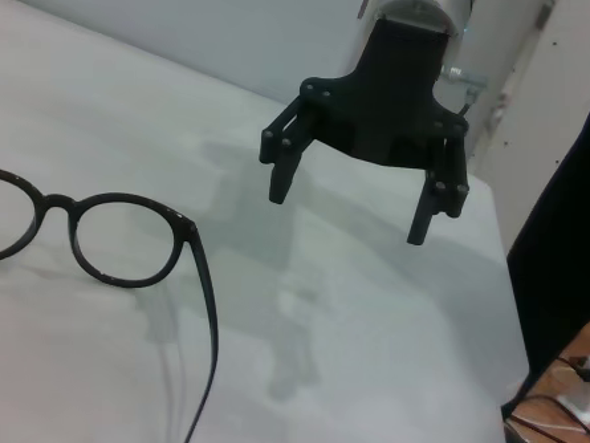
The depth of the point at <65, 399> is 14 inches.
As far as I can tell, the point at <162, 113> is 29 inches from the camera.
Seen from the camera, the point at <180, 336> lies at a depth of 17 inches.
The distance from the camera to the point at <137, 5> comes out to 34 inches.
